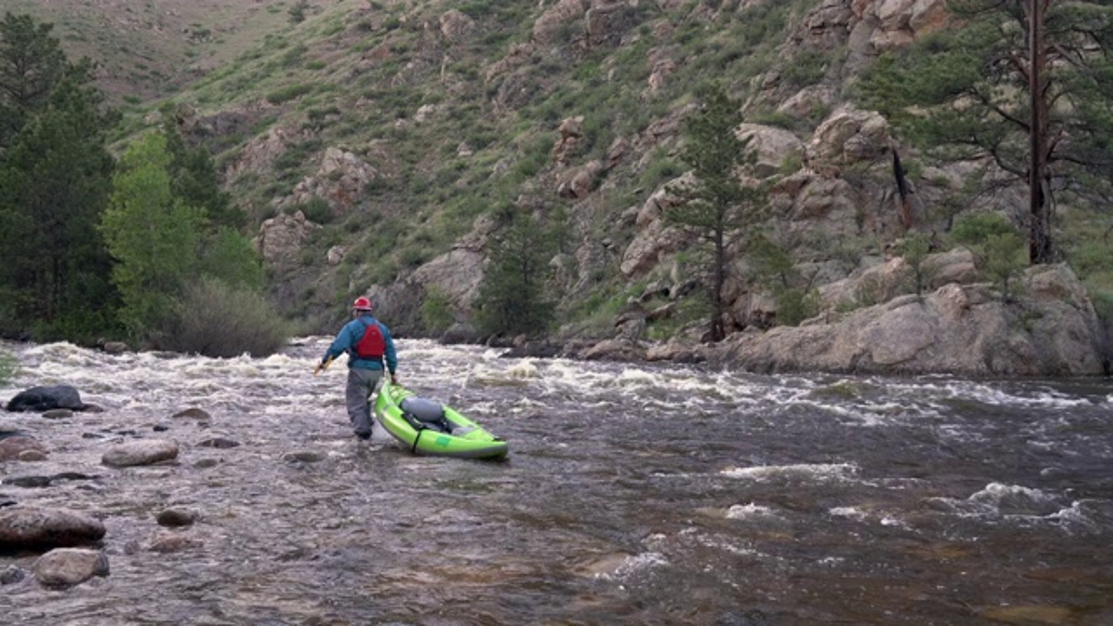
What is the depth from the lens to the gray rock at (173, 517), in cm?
710.9
